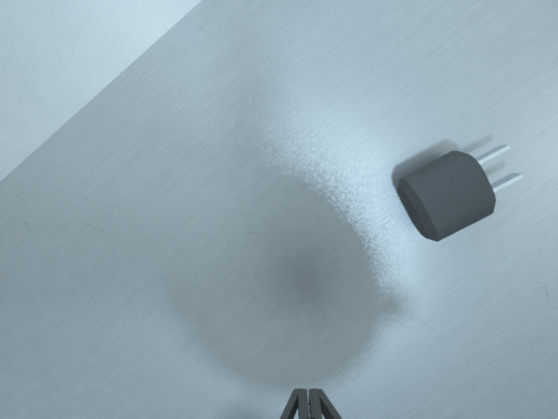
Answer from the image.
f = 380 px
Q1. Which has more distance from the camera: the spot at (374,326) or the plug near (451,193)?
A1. spot at (374,326)

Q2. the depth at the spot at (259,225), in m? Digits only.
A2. 0.169

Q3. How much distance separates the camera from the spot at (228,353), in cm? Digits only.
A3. 18.1

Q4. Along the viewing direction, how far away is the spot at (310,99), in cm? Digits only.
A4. 15.9

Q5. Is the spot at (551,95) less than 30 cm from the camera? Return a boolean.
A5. True

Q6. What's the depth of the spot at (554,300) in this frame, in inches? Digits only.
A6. 6.7

